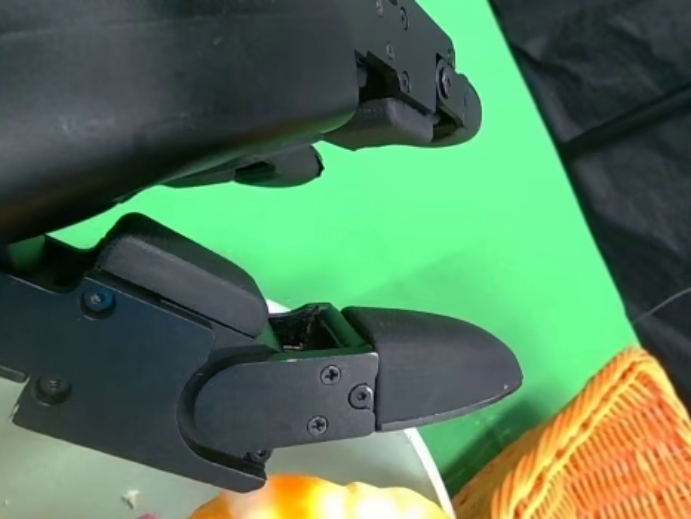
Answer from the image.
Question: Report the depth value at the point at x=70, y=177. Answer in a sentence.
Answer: The camera is 2.9 inches from the point at x=70, y=177.

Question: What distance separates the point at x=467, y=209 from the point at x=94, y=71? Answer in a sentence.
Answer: I get 13.5 inches.

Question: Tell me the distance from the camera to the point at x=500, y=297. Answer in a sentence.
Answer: The point at x=500, y=297 sits about 15.3 inches away.

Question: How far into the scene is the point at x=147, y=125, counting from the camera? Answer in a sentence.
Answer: The depth is 3.0 inches.

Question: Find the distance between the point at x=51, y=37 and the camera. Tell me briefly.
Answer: Looks like 2.7 inches.

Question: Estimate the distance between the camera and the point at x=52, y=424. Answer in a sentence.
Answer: The depth is 3.7 inches.

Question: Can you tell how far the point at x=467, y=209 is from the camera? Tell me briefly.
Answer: 15.6 inches.

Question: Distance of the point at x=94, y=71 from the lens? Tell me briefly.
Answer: 2.8 inches, roughly.

